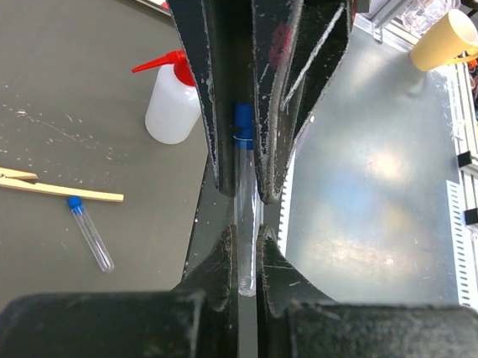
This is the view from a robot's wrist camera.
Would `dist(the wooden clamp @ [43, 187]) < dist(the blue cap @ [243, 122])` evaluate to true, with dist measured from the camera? no
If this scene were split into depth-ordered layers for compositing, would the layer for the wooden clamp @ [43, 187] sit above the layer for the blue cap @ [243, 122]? no
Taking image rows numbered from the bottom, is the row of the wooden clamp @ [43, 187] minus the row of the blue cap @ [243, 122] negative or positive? negative
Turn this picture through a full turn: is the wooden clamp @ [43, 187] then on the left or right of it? left
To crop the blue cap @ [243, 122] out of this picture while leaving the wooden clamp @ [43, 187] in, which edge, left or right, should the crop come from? right
